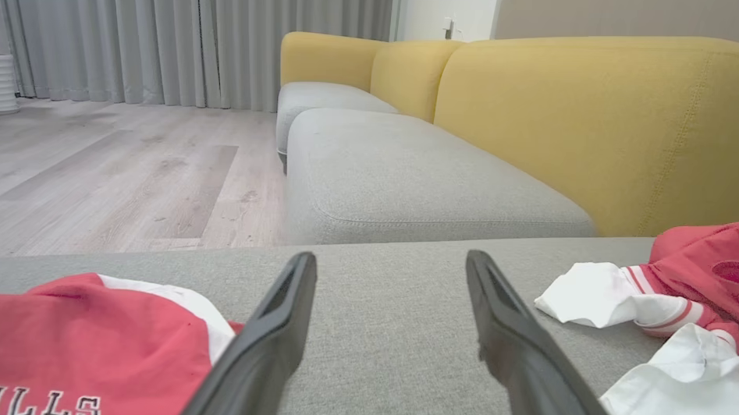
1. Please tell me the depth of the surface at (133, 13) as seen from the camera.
305.2 centimetres
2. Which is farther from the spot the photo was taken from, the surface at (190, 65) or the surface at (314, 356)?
the surface at (190, 65)
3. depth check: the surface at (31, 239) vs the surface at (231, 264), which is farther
the surface at (31, 239)
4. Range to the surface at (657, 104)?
65.7 centimetres
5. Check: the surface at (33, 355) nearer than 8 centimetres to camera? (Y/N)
N
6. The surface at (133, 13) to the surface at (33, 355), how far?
367.8 centimetres
